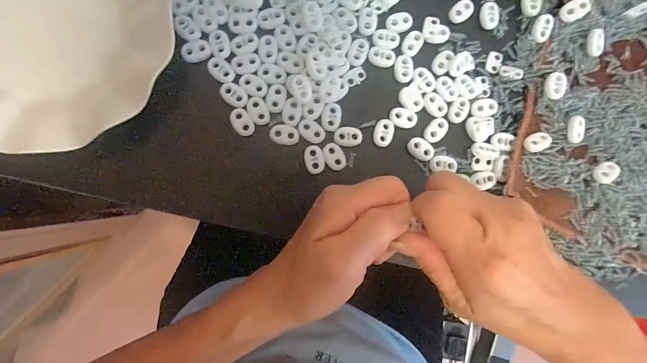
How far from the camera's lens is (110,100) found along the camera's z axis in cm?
22.6

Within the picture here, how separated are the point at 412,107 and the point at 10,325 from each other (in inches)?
37.44

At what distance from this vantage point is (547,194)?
264 mm

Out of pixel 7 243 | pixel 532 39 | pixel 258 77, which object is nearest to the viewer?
pixel 258 77

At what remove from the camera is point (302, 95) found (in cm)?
24.1

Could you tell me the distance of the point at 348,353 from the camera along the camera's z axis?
30.1 centimetres

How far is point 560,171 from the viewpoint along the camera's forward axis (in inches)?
10.43

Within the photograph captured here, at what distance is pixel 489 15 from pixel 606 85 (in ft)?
0.407

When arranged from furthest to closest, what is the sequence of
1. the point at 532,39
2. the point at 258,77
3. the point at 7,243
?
1. the point at 7,243
2. the point at 532,39
3. the point at 258,77

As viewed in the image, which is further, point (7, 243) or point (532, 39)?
point (7, 243)

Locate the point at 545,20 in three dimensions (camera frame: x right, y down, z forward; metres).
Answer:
(0.189, -0.138, 0.266)

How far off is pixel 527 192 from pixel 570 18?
0.152 m

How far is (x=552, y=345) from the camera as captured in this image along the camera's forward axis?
0.175 metres

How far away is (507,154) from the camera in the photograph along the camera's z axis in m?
0.261

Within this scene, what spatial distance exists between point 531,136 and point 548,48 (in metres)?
0.081

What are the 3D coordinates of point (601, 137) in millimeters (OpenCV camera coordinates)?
(242, -39, 272)

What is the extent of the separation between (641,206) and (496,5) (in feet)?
0.703

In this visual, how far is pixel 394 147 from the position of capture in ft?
0.834

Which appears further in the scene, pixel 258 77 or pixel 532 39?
pixel 532 39

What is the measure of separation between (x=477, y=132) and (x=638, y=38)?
0.186 m

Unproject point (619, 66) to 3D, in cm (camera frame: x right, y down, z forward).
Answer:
(26.6, -10.4, 28.0)

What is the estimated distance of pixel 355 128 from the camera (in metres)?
0.252
